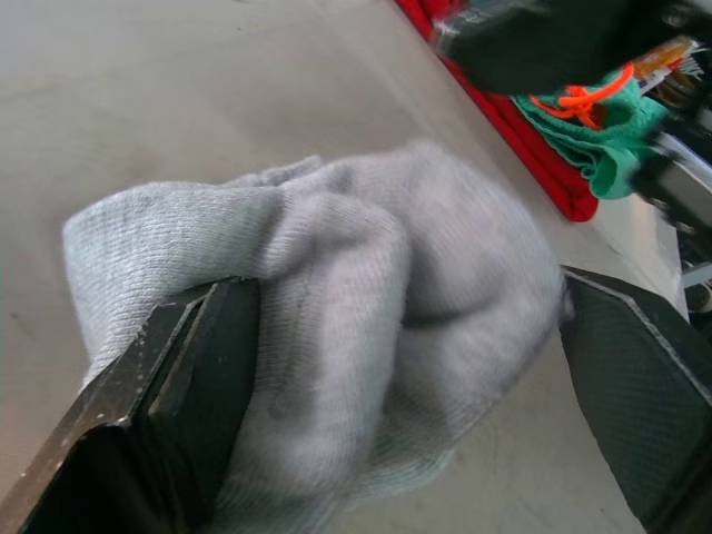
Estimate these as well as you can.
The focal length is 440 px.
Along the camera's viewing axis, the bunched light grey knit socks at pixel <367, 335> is 83 mm out.
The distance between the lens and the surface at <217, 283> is 86 mm.
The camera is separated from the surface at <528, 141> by 311 mm.
